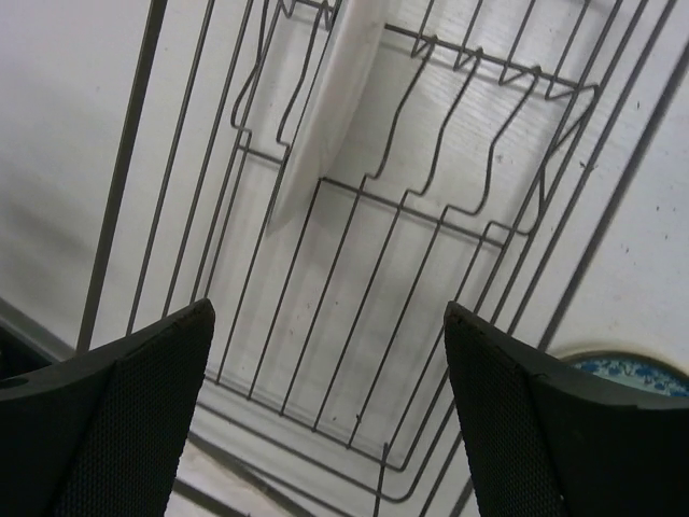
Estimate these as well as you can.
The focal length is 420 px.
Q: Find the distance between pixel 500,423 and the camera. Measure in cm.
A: Its depth is about 9.5 centimetres.
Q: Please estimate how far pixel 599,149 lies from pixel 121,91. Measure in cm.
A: Roughly 37.5 centimetres.
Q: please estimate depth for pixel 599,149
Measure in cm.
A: Its depth is about 28.1 centimetres.
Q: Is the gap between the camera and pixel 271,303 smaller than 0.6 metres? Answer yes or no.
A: yes
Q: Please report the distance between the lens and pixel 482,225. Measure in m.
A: Somewhere near 0.305 metres.
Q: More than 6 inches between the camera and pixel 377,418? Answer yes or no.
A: yes
